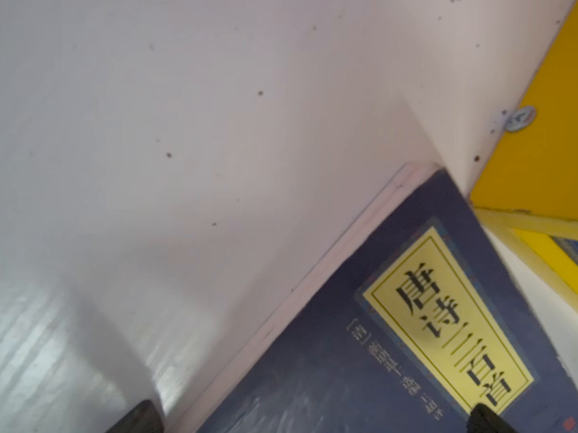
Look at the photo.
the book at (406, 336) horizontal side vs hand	Right.
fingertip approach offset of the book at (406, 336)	2 centimeters.
